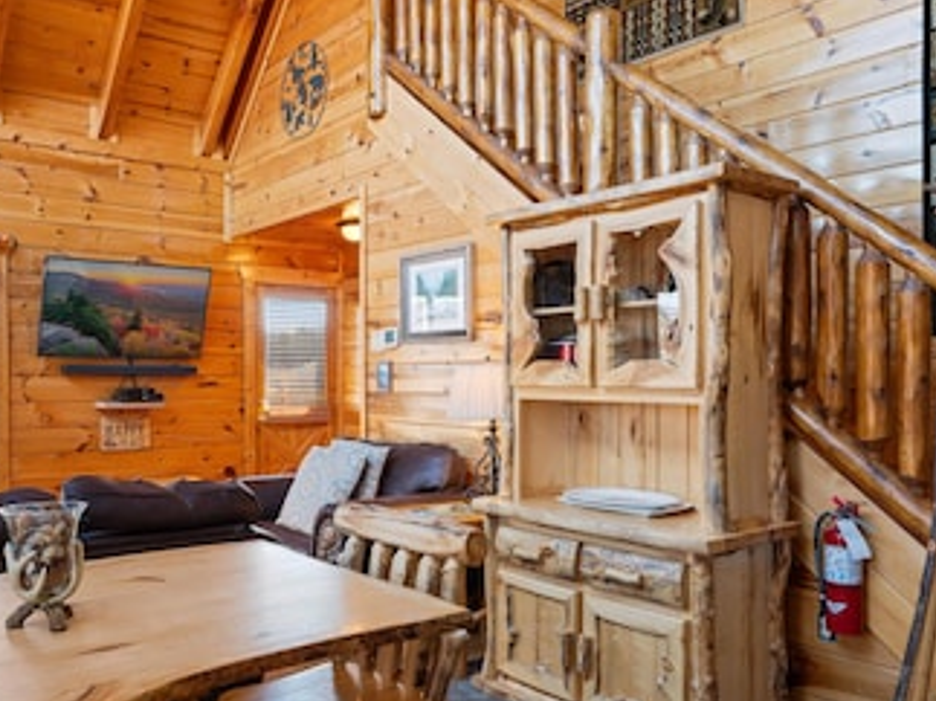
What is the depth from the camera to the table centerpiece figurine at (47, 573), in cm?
164.6
